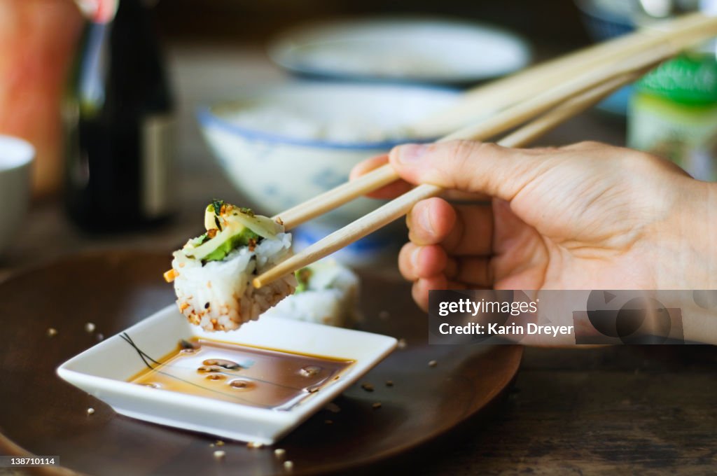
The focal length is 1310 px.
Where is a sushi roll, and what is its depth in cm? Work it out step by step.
Position in the image: (230, 267)
Edges: (192, 323), (265, 217)
Apparent size = √((265 - 192)² + (323 - 217)²) = 129 px
Real size ≈ 4.5 cm
Distance from the camera = focal length × real size / apparent size = 1310 × 4.5 / 129 = 45.7 cm
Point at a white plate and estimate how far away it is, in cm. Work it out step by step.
Position in the image: (206, 411)
Edges: (66, 380), (393, 348)
Apparent size = √((393 - 66)² + (380 - 348)²) = 329 px
Real size ≈ 11.4 cm
Distance from the camera = focal length × real size / apparent size = 1310 × 11.4 / 329 = 45.4 cm
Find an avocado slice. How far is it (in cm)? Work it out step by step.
Position in the image: (222, 243)
Edges: (189, 257), (254, 232)
Apparent size = √((254 - 189)² + (257 - 232)²) = 70 px
Real size ≈ 2.4 cm
Distance from the camera = focal length × real size / apparent size = 1310 × 2.4 / 70 = 44.9 cm
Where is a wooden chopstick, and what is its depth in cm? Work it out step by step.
Position in the image: (475, 134)
Edges: (281, 220), (668, 45)
Apparent size = √((668 - 281)² + (220 - 45)²) = 425 px
Real size ≈ 17.6 cm
Distance from the camera = focal length × real size / apparent size = 1310 × 17.6 / 425 = 54.2 cm
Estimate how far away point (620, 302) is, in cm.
51.7
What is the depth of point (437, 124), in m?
0.674
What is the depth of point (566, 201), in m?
0.500
